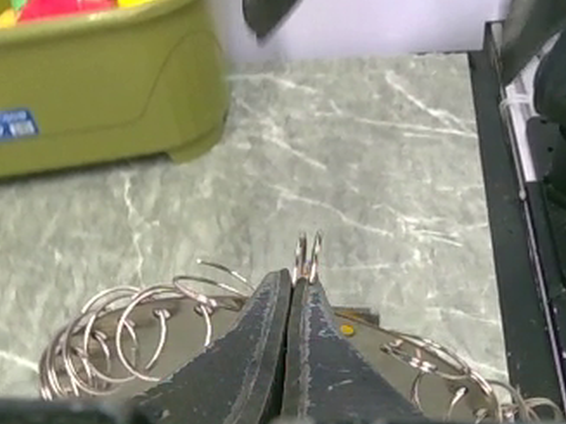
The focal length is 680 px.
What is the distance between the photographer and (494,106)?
65.1 centimetres

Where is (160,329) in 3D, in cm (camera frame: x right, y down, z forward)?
(-8.7, 8.4, 48.8)

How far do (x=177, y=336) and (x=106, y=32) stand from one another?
236 millimetres

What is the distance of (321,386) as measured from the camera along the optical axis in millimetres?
86

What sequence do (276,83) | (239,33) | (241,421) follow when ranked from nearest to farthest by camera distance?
(241,421) → (276,83) → (239,33)

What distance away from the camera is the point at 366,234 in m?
0.545

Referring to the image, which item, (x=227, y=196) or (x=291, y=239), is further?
(x=227, y=196)

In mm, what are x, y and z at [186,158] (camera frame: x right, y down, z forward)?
(-90, -50, 640)

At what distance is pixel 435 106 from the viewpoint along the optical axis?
66.0 cm

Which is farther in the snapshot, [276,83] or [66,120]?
[276,83]

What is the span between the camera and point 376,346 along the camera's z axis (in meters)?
0.457

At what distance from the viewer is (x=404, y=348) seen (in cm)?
45.5

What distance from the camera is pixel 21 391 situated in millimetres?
480

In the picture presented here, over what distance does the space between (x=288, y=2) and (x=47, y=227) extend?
0.465 meters

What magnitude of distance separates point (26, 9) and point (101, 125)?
0.108 meters

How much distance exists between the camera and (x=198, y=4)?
0.551 metres

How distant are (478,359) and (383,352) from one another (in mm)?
64

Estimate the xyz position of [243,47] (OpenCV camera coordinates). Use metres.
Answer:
(-0.047, -0.196, 0.812)

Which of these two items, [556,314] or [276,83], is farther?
[276,83]

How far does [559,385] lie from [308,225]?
231 mm

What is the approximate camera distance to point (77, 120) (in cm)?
58.7

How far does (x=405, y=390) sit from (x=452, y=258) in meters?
0.124

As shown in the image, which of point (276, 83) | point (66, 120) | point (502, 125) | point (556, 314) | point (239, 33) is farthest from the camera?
point (239, 33)
